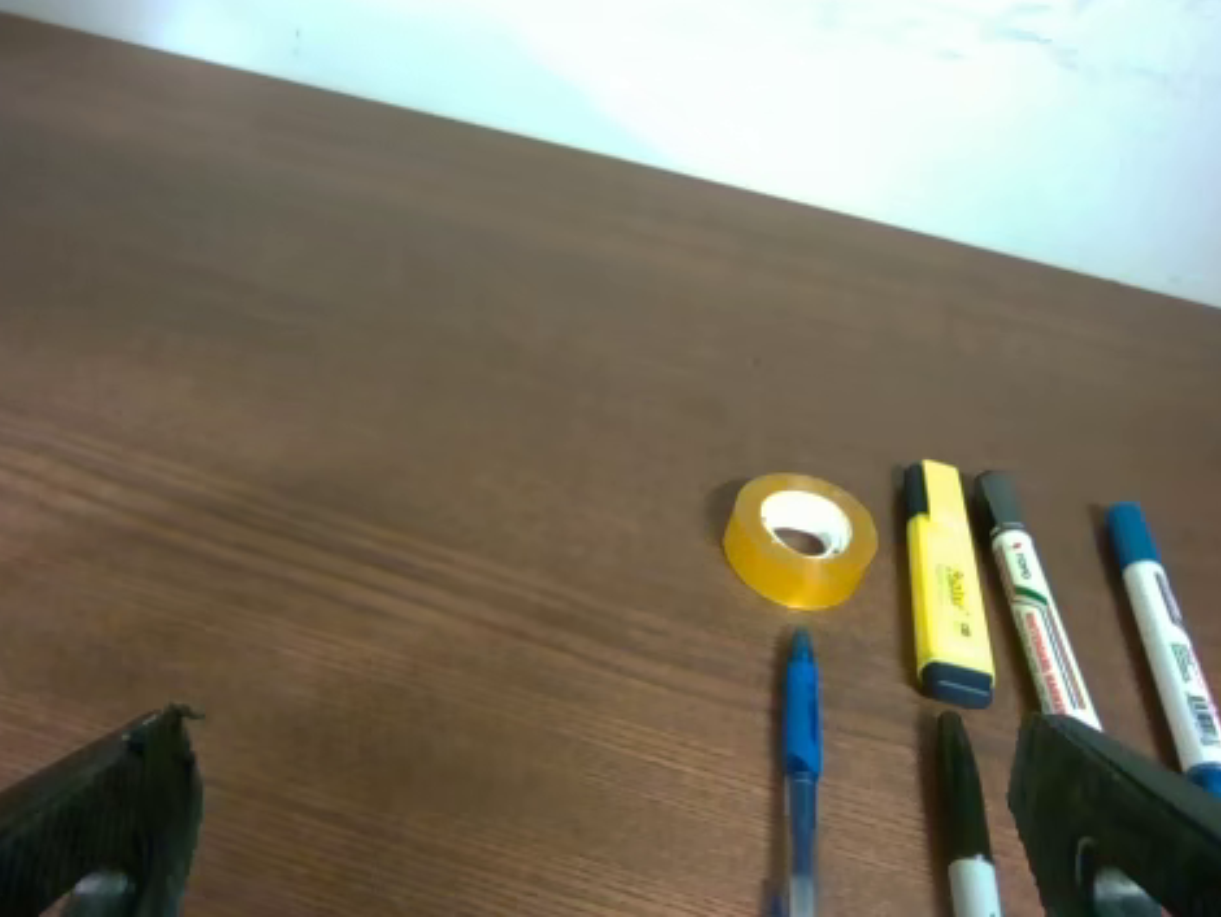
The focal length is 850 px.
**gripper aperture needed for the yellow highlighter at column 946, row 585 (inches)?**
Just about 1.1 in.

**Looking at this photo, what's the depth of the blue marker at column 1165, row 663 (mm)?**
The camera is 304 mm from the blue marker at column 1165, row 663.

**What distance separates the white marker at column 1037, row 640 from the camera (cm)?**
Depth: 30.2 cm.

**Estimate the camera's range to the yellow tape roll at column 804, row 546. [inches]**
Somewhere near 13.1 in.

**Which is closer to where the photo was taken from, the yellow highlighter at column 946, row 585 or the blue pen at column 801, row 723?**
The blue pen is closest.

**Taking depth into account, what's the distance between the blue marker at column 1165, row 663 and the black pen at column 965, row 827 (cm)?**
Best guess: 11.8 cm.

